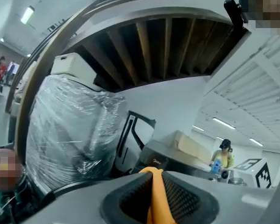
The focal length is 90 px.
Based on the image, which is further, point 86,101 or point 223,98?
point 223,98

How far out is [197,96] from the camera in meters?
1.60

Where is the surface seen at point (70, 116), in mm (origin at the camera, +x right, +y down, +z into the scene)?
(-366, 15, 438)

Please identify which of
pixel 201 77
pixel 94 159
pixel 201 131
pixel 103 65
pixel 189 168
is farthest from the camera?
pixel 201 131

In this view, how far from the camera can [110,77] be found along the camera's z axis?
4.977 feet

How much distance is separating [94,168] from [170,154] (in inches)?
19.15

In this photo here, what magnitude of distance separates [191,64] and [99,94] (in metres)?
1.59

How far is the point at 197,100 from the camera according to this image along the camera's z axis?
5.216ft

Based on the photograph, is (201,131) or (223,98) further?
(201,131)

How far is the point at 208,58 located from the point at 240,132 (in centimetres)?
397.1

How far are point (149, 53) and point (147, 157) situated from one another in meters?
1.29

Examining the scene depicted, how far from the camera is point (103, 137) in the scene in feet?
1.78

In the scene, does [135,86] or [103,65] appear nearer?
[103,65]

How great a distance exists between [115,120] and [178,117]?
1327mm

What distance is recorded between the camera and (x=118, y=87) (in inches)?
73.50

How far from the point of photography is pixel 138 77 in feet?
5.67

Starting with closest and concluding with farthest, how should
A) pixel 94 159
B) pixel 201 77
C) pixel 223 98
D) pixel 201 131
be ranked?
pixel 94 159 < pixel 201 77 < pixel 223 98 < pixel 201 131

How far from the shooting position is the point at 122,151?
3.764ft

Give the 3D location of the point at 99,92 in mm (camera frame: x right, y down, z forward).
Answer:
(-215, -107, 487)

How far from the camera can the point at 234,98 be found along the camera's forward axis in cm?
166.7

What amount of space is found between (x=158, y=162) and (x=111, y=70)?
4.517ft

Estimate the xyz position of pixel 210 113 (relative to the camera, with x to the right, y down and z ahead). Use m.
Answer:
(2.751, -0.009, 2.976)

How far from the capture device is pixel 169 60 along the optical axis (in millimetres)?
1365
